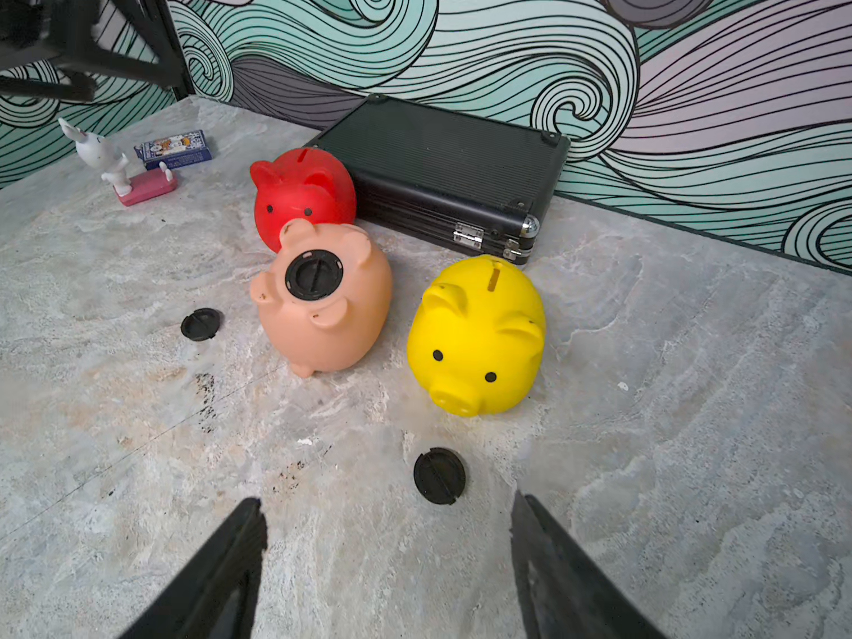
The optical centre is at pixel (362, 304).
Query: If the camera's axes are x forward, y right, z down, what are the coordinates of the white rabbit figurine relative to the camera, in centimeters?
Result: (44.7, -33.3, -16.4)
Query: What is the 3D position of the red pig relative to the camera, given as x, y, z in centimeters with axes x forward, y right, z down?
Result: (35.5, -7.0, -10.2)
Query: Along the camera axes (x forward, y right, z down), how far is the peach-pink piggy bank from the camera in each direction? Give signed values in centimeters.
Result: (27.5, -4.1, -0.4)
